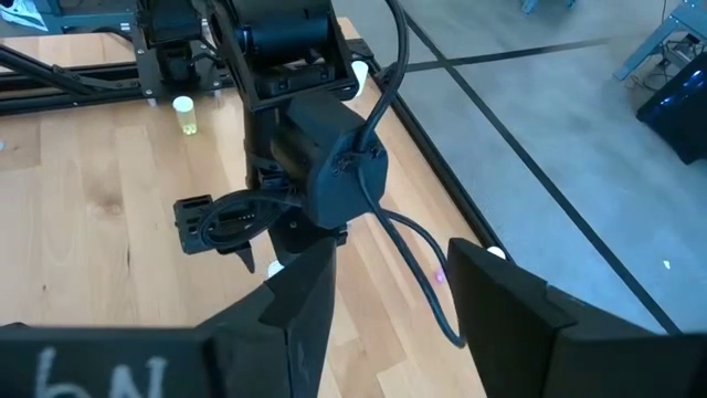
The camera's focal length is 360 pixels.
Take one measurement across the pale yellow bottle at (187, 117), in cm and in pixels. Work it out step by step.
True size ≈ 6.6 cm
Edges: (180, 96), (193, 134)
Size in pixels = √((193 - 180)² + (134 - 96)²) = 40 px
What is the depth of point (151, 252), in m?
0.459
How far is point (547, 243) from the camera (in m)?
1.687
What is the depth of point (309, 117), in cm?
21.6
